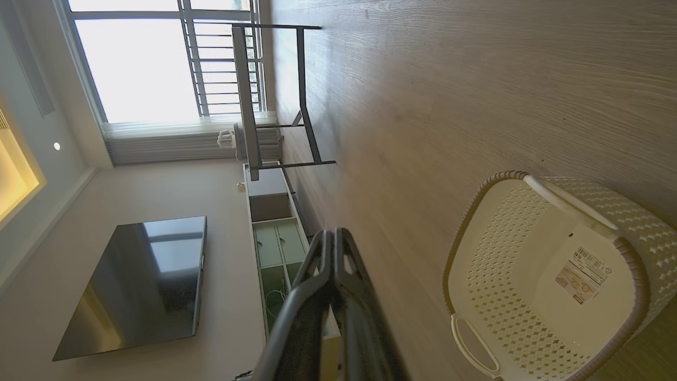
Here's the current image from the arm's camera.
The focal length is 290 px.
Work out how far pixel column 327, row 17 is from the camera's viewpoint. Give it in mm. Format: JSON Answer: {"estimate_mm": 1459}
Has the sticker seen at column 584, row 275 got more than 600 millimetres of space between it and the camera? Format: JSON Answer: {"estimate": false}
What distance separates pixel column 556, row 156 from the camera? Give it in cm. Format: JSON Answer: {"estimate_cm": 46.5}
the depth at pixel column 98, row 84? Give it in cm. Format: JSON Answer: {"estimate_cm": 299.7}
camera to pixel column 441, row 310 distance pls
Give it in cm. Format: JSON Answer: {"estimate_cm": 81.0}
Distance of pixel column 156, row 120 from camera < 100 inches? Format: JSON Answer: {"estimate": false}
